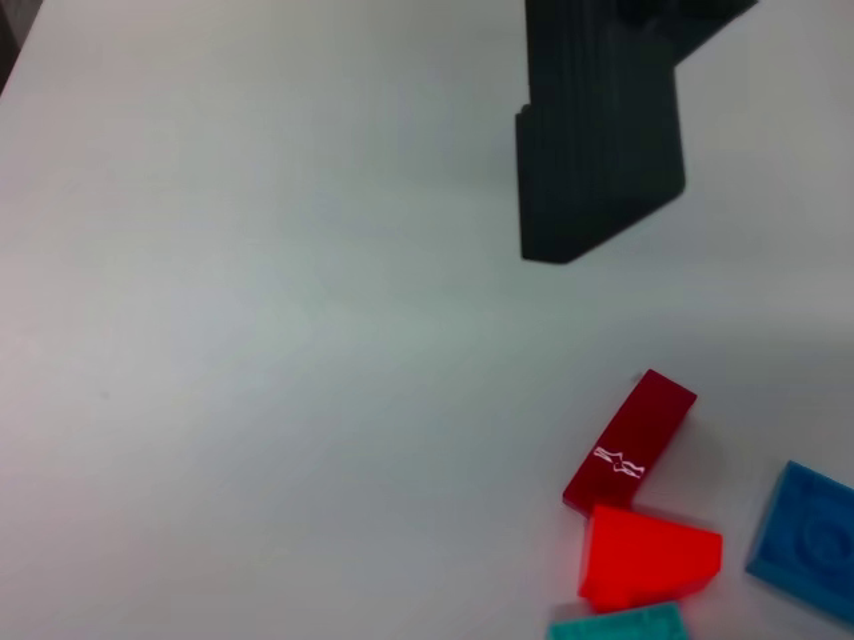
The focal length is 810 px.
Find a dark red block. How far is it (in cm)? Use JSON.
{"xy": [630, 442], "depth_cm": 21.9}
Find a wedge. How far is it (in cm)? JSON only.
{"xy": [650, 555], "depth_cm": 19.7}
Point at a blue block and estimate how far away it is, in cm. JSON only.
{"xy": [803, 540], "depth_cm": 20.4}
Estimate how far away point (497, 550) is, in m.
0.21
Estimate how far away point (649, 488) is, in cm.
22.2
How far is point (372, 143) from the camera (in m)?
0.30
